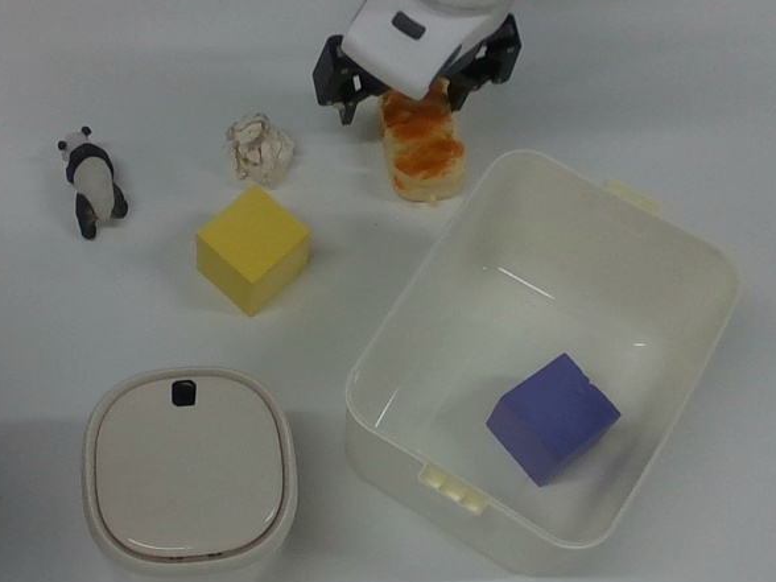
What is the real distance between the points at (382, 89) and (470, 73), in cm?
7.1
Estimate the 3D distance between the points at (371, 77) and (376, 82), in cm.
1.1
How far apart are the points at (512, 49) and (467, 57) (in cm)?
6.1
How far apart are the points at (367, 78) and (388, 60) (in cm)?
14.1
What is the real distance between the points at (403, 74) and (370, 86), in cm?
13.8
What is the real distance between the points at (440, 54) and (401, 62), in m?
0.025
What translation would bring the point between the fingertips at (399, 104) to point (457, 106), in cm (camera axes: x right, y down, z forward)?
4.6, 0.2, -0.4
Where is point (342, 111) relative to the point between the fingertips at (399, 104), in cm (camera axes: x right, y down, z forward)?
-4.7, 0.9, -2.1
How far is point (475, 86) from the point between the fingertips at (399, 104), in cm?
6.8
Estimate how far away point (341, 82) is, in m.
0.868
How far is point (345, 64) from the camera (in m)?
0.843
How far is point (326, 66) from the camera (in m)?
0.868
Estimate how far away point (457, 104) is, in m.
0.948
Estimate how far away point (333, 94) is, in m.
0.885
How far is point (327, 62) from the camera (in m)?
0.868
